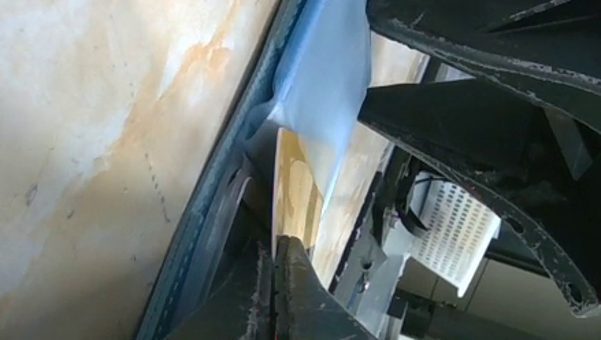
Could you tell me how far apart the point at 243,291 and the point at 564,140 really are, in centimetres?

17.6 cm

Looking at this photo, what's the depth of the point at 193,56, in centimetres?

10.8 cm

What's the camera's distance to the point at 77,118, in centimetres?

8.1 cm

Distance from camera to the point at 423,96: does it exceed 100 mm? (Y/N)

Y

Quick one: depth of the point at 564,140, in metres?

0.235 m

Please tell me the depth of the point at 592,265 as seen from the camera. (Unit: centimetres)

21.7 cm

